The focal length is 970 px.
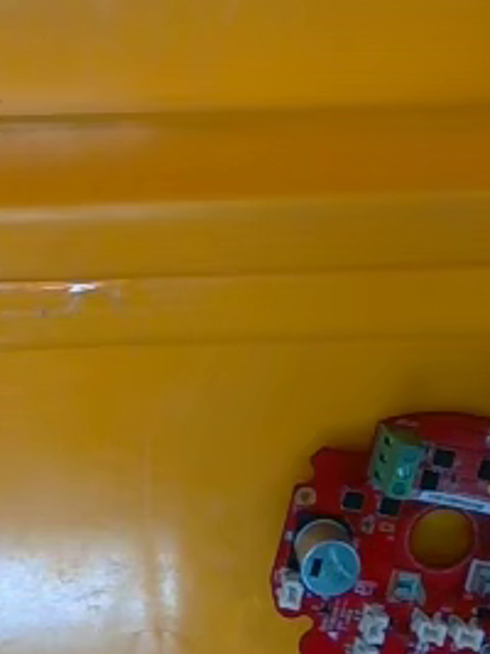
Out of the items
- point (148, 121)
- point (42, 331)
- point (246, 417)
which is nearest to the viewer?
point (42, 331)

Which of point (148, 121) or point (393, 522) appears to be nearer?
point (148, 121)

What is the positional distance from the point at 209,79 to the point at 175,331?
0.249 ft

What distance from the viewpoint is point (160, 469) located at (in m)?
0.28

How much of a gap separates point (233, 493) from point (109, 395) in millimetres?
47

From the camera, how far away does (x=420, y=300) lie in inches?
7.52

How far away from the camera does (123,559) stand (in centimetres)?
28.9

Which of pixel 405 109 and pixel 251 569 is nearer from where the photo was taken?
pixel 405 109

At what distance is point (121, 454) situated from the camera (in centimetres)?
27.5

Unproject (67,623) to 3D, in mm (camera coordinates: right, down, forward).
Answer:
(-53, 89, 297)

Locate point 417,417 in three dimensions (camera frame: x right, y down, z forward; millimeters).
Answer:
(49, 25, 273)

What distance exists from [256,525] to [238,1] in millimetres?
148

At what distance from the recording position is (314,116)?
237 millimetres

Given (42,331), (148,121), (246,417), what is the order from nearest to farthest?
1. (42,331)
2. (148,121)
3. (246,417)

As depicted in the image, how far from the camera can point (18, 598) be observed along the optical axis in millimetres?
293

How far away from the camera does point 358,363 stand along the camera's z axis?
0.27 m

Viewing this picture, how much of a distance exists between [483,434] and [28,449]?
0.13 m

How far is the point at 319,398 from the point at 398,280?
0.286 ft

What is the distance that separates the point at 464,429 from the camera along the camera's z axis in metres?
0.27

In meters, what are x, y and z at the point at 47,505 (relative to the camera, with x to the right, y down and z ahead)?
(-0.056, 0.051, 0.281)

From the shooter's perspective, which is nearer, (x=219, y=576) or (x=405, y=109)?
(x=405, y=109)

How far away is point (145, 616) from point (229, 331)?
0.14 meters

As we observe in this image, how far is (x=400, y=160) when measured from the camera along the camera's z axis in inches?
8.00
